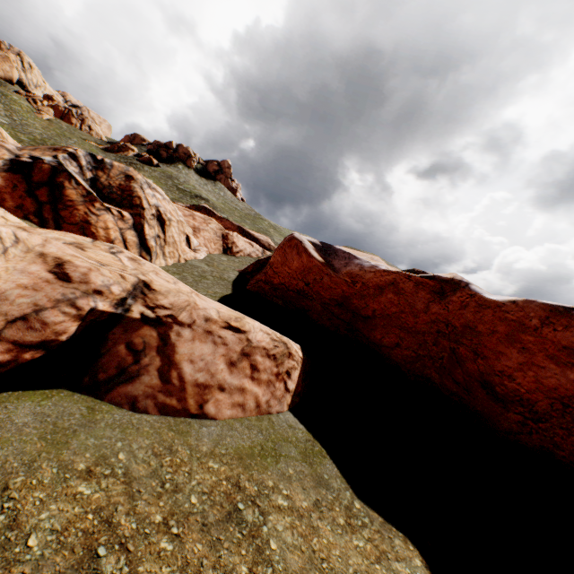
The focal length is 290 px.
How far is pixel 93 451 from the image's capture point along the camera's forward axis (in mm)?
7090

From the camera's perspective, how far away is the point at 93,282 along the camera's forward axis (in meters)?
8.92

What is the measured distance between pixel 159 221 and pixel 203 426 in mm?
17126

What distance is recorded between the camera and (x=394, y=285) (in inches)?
651

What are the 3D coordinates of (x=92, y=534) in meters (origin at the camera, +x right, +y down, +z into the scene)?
(-3.82, 4.88, 5.64)

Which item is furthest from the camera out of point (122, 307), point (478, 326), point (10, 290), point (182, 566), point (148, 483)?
point (478, 326)

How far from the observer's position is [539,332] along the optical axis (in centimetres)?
1252

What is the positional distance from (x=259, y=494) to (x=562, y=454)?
14.9m

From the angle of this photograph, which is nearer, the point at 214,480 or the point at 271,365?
the point at 214,480

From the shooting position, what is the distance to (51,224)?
51.8 ft

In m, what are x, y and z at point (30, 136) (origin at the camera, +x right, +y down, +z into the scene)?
(-37.44, -21.89, 41.81)

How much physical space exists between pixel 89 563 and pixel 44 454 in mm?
2631

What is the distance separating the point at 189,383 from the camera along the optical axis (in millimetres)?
9703

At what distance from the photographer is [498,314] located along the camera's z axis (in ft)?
44.2

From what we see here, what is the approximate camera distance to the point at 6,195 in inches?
588

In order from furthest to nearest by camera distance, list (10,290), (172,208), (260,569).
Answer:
1. (172,208)
2. (10,290)
3. (260,569)

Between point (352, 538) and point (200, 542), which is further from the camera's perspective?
point (352, 538)

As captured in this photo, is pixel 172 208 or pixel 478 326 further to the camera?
pixel 172 208

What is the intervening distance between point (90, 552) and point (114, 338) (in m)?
5.44

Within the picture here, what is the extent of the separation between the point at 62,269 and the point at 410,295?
51.6ft

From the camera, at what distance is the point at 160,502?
6.67 meters

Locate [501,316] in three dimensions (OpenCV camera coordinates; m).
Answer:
(10.00, 1.36, 13.37)

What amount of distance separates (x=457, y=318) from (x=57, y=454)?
1657 centimetres
